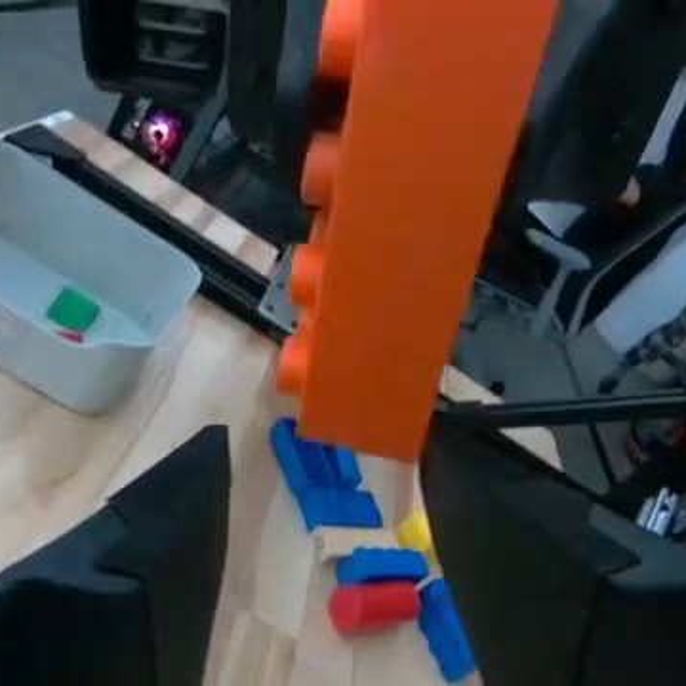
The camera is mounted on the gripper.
To spot the small green block at 73,307 near the end of an edge-to-edge sweep of the photo, should the sweep begin at the right or left edge?
Answer: Right
From the camera's view, which side of the orange bar faces away from the small green block at 73,307, left or right, so a sideways reach there won't hit the small green block at 73,307?
Answer: Right
